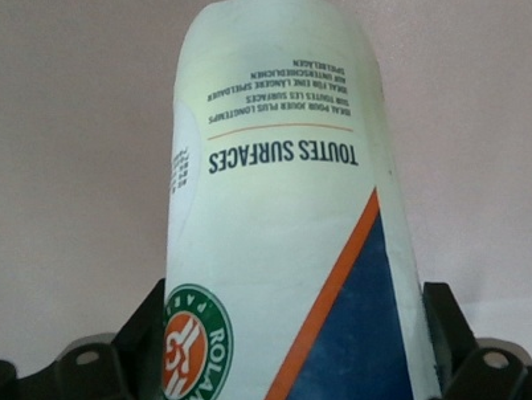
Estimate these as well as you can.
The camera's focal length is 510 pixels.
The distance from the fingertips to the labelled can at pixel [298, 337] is 0.057 m.
